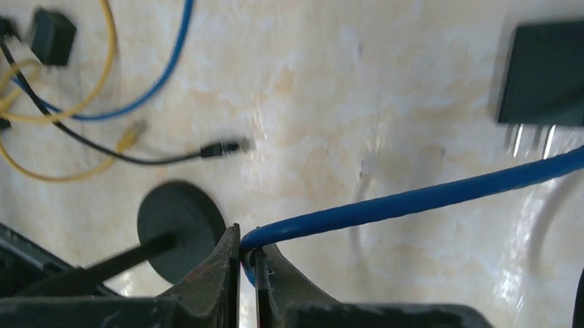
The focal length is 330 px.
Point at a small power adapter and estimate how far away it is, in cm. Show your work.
Location: (52, 32)
Edges: (29, 33), (73, 43)
Size in pixels = sqrt((73 - 29)^2 + (43 - 33)^2) = 45 px
Physical size ≈ 4.6 cm
Depth = focal length * physical size / size in pixels = 330 * 4.6 / 45 = 33.7 cm
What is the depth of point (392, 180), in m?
0.223
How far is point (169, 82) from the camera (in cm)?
30.5
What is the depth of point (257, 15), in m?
0.247
